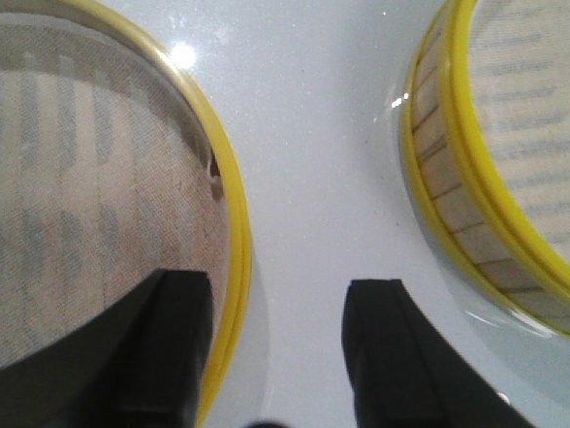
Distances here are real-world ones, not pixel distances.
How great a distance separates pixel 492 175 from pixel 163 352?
0.148m

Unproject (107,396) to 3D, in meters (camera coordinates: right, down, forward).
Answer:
(-0.027, 0.027, 0.072)

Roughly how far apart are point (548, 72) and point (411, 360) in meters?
0.209

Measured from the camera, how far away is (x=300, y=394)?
229 mm

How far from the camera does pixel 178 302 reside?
3.98 inches

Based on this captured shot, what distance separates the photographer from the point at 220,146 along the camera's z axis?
0.183 metres

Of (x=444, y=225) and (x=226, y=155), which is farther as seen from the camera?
(x=444, y=225)

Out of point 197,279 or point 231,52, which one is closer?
point 197,279

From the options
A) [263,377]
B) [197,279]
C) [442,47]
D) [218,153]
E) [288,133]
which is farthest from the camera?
[288,133]

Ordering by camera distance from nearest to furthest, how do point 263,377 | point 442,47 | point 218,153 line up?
point 218,153 < point 442,47 < point 263,377

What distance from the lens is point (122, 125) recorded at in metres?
0.218

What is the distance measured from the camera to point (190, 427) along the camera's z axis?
0.271 feet

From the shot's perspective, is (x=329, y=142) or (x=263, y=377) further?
(x=329, y=142)

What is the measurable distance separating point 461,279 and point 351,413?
8.6cm

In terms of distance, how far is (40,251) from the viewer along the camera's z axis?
0.210 meters

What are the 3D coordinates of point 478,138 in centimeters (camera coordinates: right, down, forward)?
(7.6, -3.0, 18.8)

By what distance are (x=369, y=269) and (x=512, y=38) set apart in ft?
0.445

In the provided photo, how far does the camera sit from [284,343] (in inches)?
9.16

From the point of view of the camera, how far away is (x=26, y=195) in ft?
0.708

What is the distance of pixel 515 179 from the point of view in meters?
0.225

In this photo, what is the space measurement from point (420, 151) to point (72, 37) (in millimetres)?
170

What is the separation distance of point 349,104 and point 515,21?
9.1 centimetres

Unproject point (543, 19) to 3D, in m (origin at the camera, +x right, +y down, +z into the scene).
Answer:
(0.131, -0.099, 0.241)
